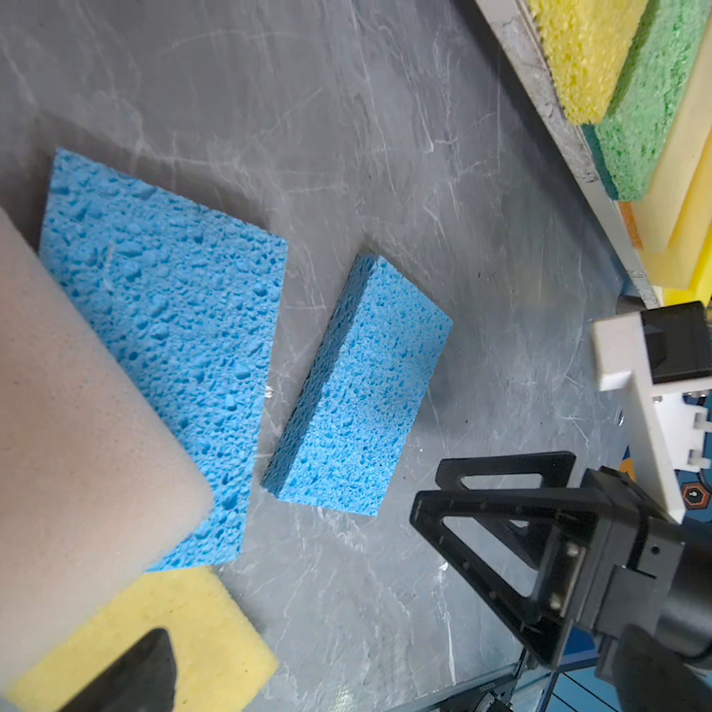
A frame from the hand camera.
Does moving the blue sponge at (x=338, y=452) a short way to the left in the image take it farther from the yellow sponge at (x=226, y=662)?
No
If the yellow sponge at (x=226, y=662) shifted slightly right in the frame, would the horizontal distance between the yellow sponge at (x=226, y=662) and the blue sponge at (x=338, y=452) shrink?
Yes
